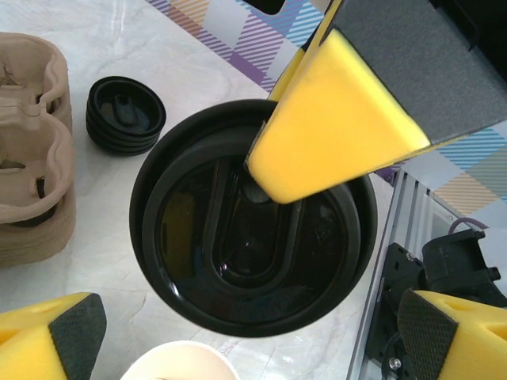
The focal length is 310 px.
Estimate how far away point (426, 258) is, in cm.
37.2
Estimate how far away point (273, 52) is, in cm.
64.0
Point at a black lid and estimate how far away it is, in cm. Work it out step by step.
Pixel: (125, 114)
Endpoints: (86, 115), (165, 115)
Apparent size = 165 − 86 = 79 px
True size ≈ 8.9 cm
Distance = focal length × true size / apparent size = 310 × 8.9 / 79 = 34.9 cm
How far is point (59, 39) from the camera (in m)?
0.46
